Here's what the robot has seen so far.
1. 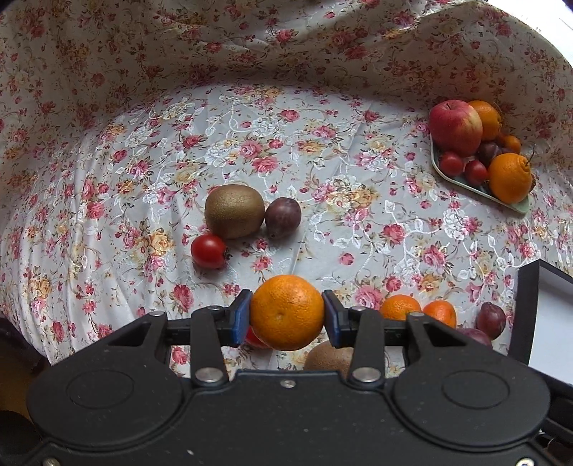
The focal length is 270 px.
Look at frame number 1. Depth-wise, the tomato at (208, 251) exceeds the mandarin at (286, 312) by 112 millimetres.
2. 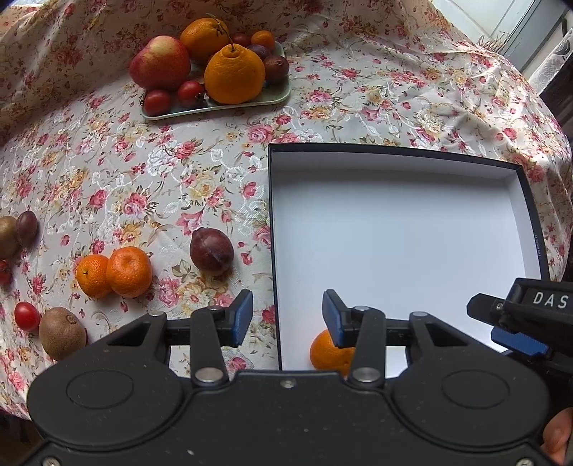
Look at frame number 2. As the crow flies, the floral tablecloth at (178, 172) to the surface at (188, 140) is 40 millimetres.
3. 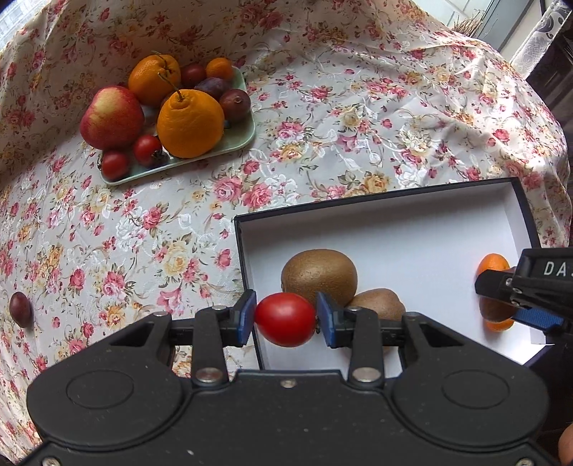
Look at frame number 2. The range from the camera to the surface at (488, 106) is 310 millimetres.
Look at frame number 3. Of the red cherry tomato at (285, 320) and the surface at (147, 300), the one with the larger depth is the surface at (147, 300).
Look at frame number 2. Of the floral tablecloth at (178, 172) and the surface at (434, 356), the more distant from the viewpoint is the floral tablecloth at (178, 172).
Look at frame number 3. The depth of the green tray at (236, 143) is 262 millimetres.
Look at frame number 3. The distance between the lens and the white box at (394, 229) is 238 millimetres.
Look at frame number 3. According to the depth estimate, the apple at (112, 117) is 203 millimetres from the camera.
